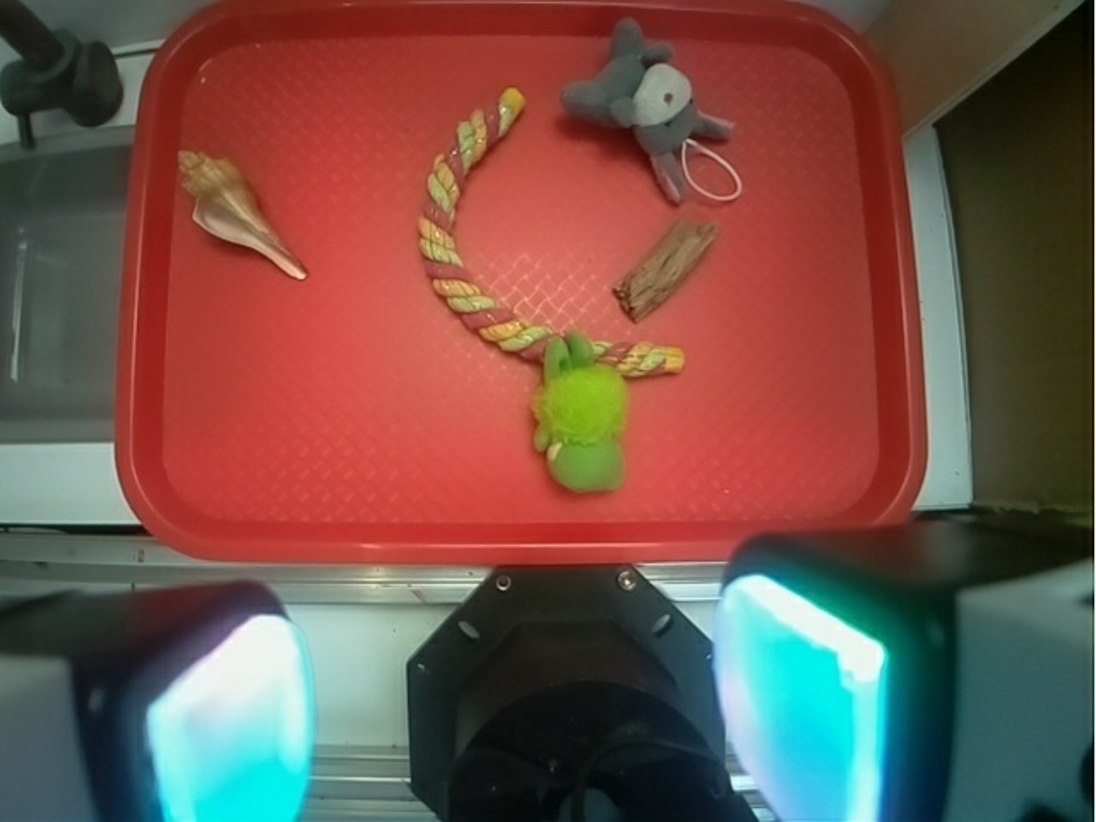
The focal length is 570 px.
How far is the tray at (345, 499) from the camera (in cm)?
29.2
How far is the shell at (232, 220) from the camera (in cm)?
27.4
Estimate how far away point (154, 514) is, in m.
0.266
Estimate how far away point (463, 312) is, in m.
0.280
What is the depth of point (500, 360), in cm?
28.4
